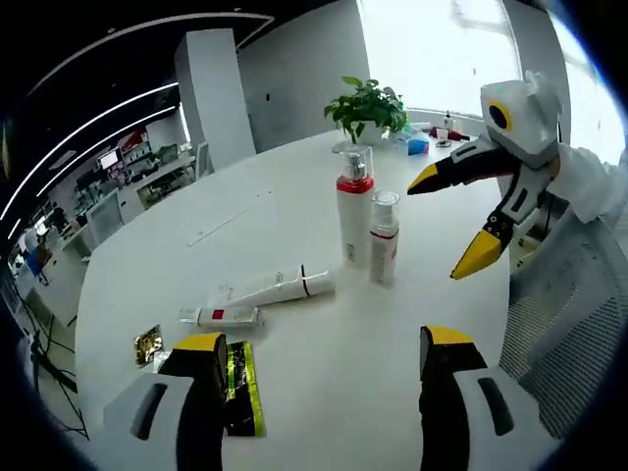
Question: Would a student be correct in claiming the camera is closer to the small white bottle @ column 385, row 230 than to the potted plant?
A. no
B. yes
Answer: B. yes

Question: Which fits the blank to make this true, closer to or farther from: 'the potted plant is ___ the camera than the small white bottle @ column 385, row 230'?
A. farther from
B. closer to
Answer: A. farther from

